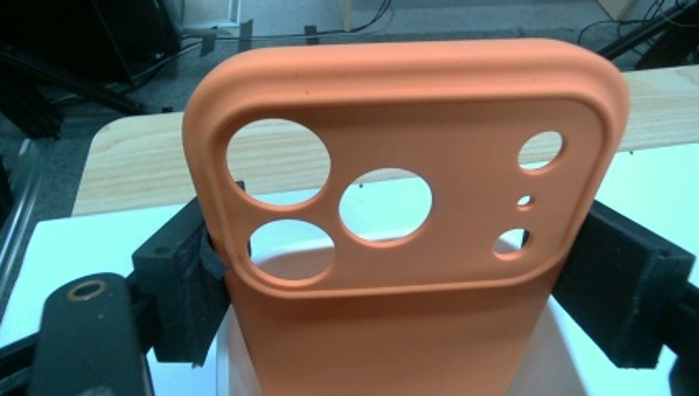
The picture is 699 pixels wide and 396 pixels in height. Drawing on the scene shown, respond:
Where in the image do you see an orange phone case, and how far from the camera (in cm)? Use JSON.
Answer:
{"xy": [404, 205], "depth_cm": 23.2}

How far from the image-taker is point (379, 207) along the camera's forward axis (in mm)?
231

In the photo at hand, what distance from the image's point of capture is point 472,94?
0.188 ft

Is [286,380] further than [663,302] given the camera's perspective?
Yes

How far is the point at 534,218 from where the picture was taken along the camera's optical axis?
7.3 centimetres

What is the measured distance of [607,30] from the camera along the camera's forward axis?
150.3cm

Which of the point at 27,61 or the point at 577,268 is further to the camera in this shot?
the point at 27,61

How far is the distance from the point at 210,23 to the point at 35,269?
1579 millimetres

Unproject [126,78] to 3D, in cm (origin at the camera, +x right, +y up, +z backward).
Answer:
(-69.0, 37.0, -110.3)

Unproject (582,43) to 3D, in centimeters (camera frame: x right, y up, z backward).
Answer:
(96.2, 62.8, -144.8)

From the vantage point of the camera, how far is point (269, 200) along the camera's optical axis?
0.747ft

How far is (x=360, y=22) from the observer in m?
1.496

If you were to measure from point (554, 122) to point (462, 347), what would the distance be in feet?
0.205

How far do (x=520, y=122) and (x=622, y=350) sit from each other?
5.1 cm

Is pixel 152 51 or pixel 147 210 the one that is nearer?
pixel 147 210

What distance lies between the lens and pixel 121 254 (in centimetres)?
21.1

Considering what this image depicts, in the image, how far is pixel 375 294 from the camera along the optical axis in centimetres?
8.2

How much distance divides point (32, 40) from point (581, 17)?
1.997 m
